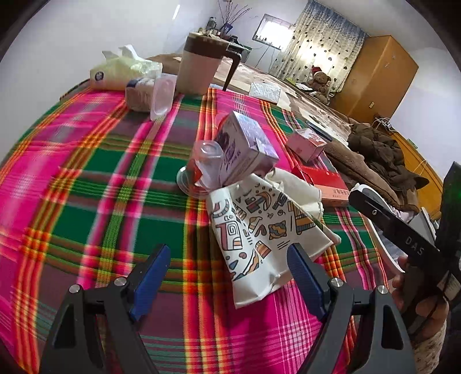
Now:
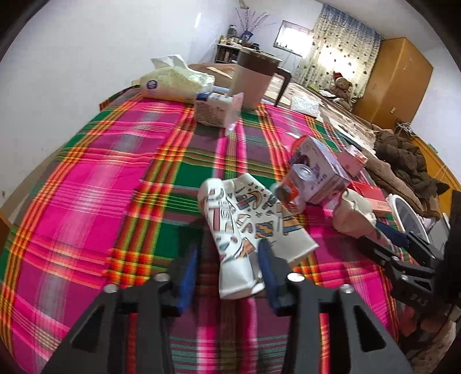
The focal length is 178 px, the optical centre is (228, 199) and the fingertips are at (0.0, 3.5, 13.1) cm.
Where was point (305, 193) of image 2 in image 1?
[221, 175]
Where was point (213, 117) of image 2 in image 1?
[141, 102]
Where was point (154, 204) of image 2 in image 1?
[63, 188]
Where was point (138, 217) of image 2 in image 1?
[48, 200]
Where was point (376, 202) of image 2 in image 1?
[331, 190]
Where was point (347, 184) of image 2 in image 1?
[276, 164]
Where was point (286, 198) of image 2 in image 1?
[193, 181]
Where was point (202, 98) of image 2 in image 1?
[131, 85]
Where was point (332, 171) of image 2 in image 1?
[248, 147]
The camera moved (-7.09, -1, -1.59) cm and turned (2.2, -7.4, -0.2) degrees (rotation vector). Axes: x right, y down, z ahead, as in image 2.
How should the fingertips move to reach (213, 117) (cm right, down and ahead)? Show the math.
Same point in image 1: (141, 102)
Lens distortion: too large to triangulate
Depth ~ 23.1 cm
Right of the camera ~ -2.1 cm
Down from the camera ~ -11.5 cm
From the fingertips = (right, down, depth) - fingertips = (-2.1, -11.5, 23.1) - (0.0, 3.5, 13.1) = (-2.1, -15.0, 10.0) cm
Is that point where the fingertips would close? no
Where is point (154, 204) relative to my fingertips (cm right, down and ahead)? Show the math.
Same point in image 1: (63, 188)
Lens distortion: too large to triangulate
Depth ~ 14.2 cm
Right of the camera ~ -6.2 cm
Down from the camera ~ 0.5 cm
From the fingertips = (right, down, depth) - fingertips = (-6.2, 0.5, 14.2) - (0.0, 3.5, 13.1) = (-6.2, -3.0, 1.1) cm
Is that point where the fingertips would close? no
